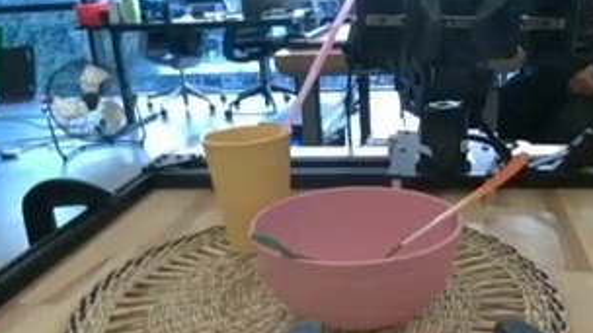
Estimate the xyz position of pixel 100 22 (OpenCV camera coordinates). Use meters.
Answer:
(-1.295, -0.947, 4.489)

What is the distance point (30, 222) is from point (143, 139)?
3725mm

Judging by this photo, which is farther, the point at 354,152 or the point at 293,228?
the point at 354,152

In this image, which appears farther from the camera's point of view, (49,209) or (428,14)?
(49,209)

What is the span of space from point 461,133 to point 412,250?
0.28 metres

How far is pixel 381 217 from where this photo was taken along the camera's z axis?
0.51 metres

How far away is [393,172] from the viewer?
0.74 metres

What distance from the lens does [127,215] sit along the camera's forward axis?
2.438 ft

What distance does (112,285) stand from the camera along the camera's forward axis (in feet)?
1.81

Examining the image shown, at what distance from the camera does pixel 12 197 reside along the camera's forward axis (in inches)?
147.92

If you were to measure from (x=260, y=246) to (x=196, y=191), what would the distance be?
1.292ft

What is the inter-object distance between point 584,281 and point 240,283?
288mm

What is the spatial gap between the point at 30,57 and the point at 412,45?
4.97m

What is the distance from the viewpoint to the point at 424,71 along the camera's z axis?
690mm

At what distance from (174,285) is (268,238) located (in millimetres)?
141

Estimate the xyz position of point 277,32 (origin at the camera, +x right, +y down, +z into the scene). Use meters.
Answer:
(-0.109, -0.867, 4.290)

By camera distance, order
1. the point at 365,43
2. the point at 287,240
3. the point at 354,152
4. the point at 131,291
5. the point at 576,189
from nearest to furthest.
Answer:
the point at 287,240, the point at 131,291, the point at 365,43, the point at 576,189, the point at 354,152

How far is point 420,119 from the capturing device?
730mm

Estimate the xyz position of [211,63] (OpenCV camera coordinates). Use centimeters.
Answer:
(-57.7, -70.5, 458.4)

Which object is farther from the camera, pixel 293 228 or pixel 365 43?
pixel 365 43

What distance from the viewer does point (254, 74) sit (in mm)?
4558

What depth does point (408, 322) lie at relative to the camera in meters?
0.45

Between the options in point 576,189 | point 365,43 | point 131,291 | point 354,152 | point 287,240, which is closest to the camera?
point 287,240
